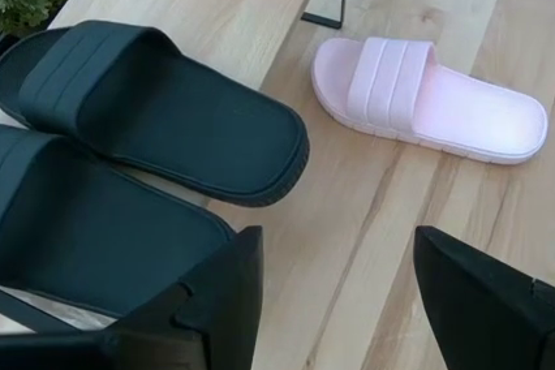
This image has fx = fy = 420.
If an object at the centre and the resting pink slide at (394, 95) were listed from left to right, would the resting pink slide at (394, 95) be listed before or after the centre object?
After
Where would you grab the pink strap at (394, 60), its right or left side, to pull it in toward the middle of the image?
Left
